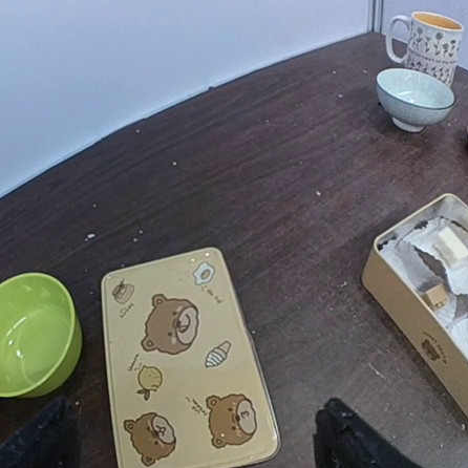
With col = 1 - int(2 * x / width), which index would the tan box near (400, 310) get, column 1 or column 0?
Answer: column 0
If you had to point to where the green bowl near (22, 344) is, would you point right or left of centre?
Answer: left
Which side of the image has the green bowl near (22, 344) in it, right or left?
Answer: left
